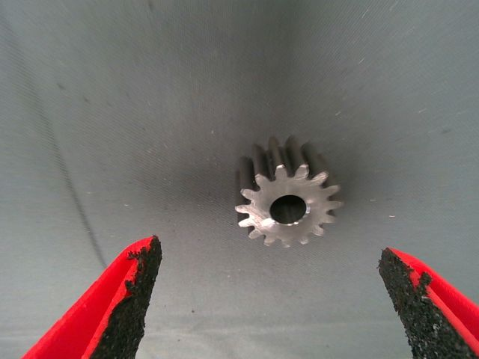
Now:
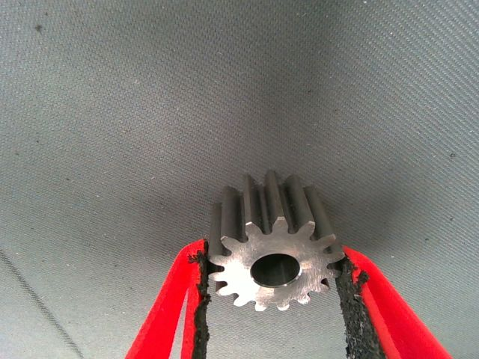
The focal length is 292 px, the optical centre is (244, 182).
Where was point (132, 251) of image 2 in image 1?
[181, 196]
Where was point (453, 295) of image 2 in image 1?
[436, 255]
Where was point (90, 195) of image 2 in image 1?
[159, 144]
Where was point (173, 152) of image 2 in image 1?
[232, 111]
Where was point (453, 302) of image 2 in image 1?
[436, 261]
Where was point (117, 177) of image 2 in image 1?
[183, 129]
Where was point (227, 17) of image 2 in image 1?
out of view
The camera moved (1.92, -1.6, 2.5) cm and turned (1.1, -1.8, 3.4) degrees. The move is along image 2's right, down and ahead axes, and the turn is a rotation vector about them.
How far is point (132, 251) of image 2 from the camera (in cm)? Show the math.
Match in image 1: (181, 196)
Lens distortion: small
Without the rotation = (181, 196) rotated by (-1.1, 1.8, -3.4) degrees = (192, 205)
Disparity in x = 192 - 132 = 60 px
Pixels from centre = 192 - 244 = -52 px
Depth = (focal length · move right - pixels from centre · move ahead) / disparity = (292 · 1.92 - (-52) · 2.5) / 60 = (560.64 - (-130)) / 60 = 690.64 / 60 = 11.5 cm
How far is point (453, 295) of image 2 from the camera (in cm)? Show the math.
Match in image 1: (436, 255)
Lens distortion: small
Without the rotation = (436, 255) rotated by (-1.1, 1.8, -3.4) degrees = (455, 251)
Disparity in y = 251 - 295 = -44 px
Pixels from centre = 251 - 182 = 69 px
Depth = (focal length · move down - pixels from centre · move ahead) / disparity = (292 · (-1.6) - 69 · 2.5) / (-44) = (-467.2 - 172.5) / (-44) = -639.7 / (-44) = 14.5 cm
